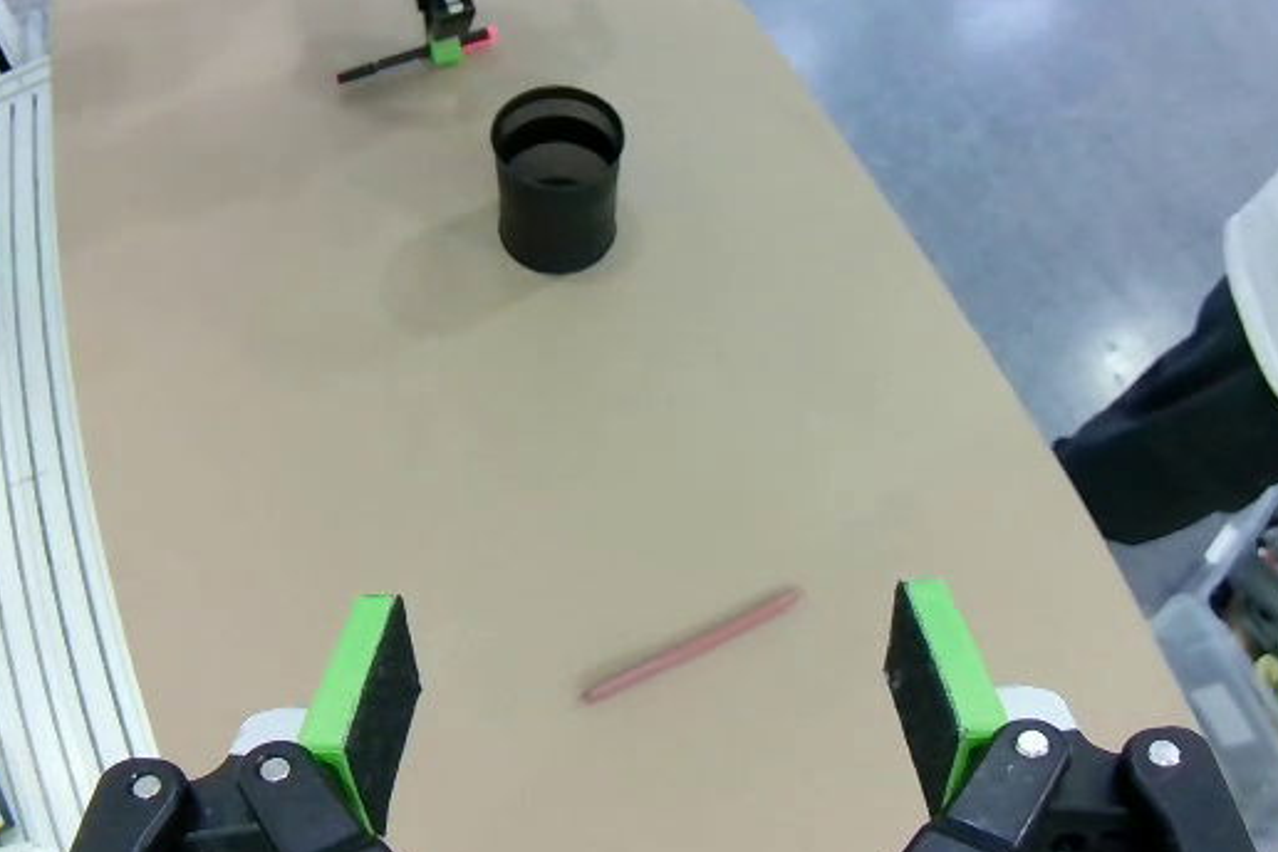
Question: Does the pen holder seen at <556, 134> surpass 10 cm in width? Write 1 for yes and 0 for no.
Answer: 0

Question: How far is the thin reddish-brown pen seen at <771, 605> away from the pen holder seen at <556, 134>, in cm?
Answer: Approx. 32.3 cm

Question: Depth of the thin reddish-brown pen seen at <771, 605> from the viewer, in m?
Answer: Approx. 0.511 m

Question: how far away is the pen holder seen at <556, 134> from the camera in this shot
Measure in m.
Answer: Approx. 0.569 m

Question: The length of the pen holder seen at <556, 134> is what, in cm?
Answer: Approx. 12.3 cm

